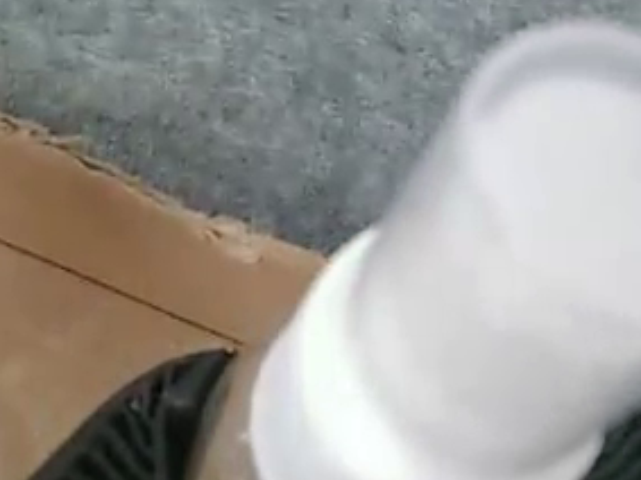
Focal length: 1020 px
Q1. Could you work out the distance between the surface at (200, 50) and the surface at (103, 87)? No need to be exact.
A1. approximately 3 centimetres

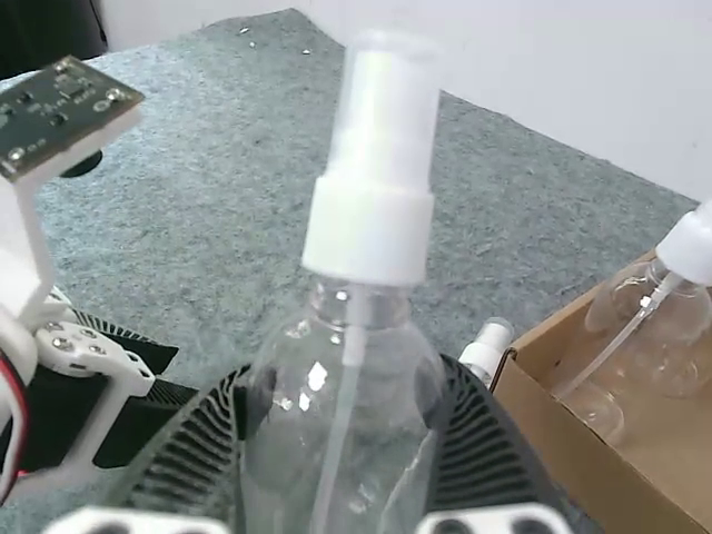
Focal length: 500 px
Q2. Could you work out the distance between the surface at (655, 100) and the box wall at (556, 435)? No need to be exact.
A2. approximately 40 centimetres

